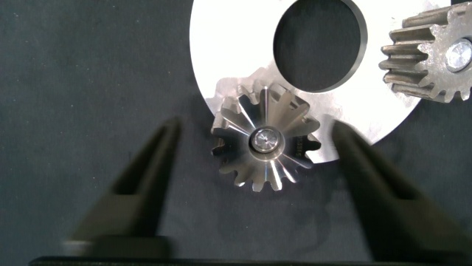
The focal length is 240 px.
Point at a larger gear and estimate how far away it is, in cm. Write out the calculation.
Pixel: (263, 145)
Edges: (262, 89), (269, 181)
Span in the image = √((269 − 262)² + (181 − 89)²) = 92 px
True span ≈ 4.4 cm
Depth = focal length × true span / span in the image = 240 × 4.4 / 92 = 11.5 cm
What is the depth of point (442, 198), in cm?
17.6
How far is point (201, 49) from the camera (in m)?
0.13
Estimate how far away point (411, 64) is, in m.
0.12
